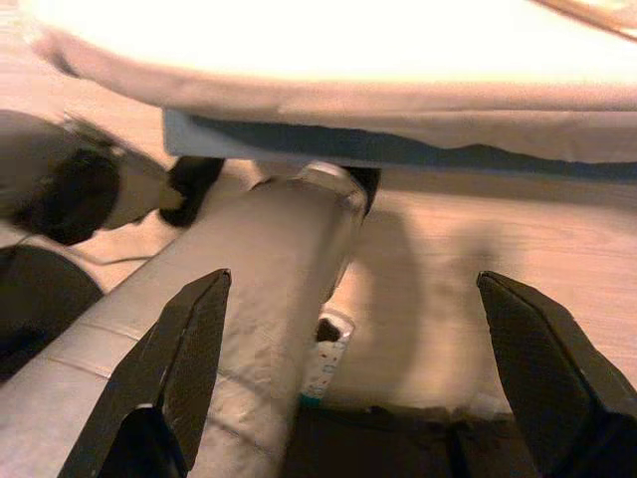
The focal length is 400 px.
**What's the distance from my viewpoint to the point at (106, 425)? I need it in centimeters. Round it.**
6 centimeters

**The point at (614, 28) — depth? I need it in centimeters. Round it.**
12 centimeters

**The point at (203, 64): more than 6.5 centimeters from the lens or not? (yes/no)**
yes

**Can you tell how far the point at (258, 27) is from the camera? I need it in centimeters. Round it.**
14 centimeters

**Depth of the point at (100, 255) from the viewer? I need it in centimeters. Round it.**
72 centimeters

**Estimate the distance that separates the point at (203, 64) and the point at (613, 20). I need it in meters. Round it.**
0.14 meters

